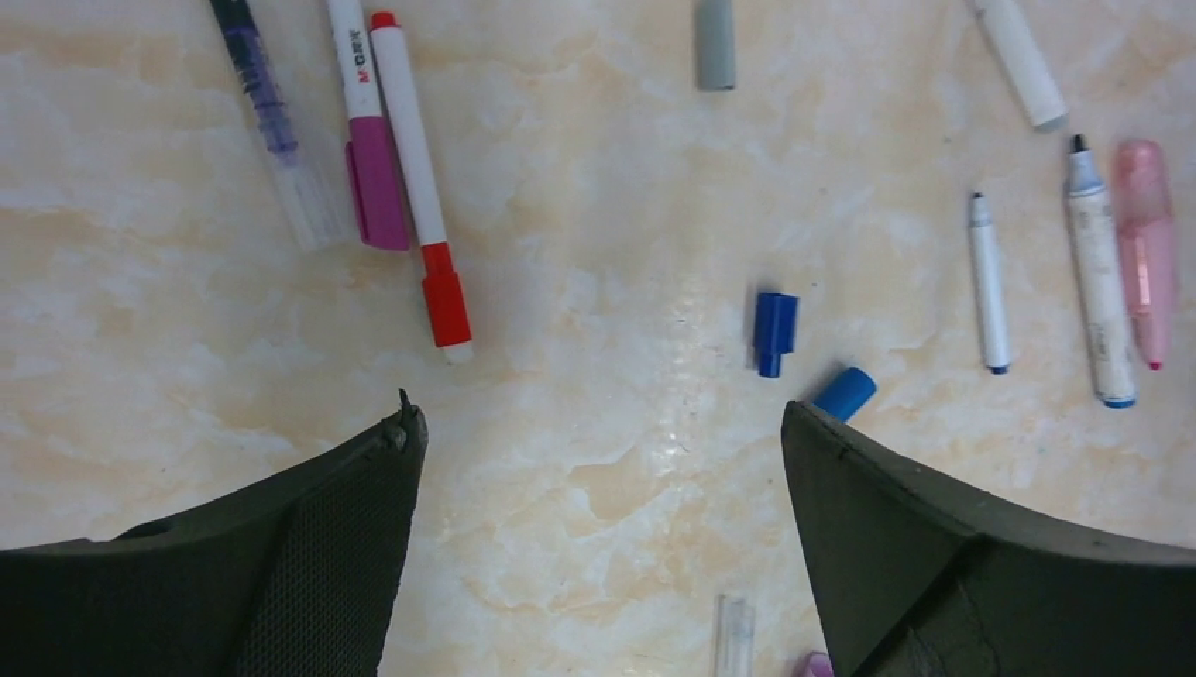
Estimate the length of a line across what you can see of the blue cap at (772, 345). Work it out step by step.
Actual size ~ 3.4 cm
Edge pixels: (769, 377), (778, 293)
Size in the image = sqrt((778 - 769)**2 + (377 - 293)**2) = 84 px
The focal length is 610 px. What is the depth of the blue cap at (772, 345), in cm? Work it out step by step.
Distance from the camera = focal length * actual size / size in the image = 610 * 3.4 / 84 = 24.7 cm
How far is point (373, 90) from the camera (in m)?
0.186
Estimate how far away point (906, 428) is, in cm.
28.0
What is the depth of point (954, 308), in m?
0.275
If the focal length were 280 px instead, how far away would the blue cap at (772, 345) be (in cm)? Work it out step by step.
Distance from the camera = focal length * actual size / size in the image = 280 * 3.4 / 84 = 11.3 cm
